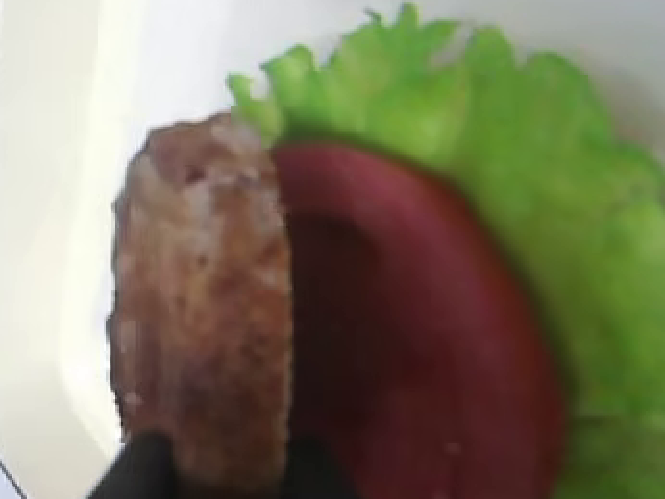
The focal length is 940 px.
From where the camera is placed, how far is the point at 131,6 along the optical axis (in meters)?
0.22

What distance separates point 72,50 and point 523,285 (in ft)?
0.50

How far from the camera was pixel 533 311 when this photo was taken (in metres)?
0.13

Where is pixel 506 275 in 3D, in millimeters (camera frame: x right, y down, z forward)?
(23, 3, 126)

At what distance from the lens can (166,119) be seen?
0.22 m

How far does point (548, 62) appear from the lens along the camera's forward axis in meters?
0.12

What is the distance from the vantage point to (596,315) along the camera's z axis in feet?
0.40

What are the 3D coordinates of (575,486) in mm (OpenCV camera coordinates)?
(32, 31, 126)

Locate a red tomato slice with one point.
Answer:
(423, 359)

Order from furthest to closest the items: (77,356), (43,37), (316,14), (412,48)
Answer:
(77,356) → (43,37) → (316,14) → (412,48)

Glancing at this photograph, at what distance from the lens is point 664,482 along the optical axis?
0.12 meters

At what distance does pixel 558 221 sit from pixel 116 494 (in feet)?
0.21

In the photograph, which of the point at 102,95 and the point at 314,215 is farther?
the point at 102,95

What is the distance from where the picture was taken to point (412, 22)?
13.9 centimetres

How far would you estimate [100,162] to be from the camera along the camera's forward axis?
246mm

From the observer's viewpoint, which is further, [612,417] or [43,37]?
[43,37]

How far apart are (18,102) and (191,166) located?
146 mm

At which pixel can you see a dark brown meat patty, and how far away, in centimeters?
[202,292], 10.1 centimeters
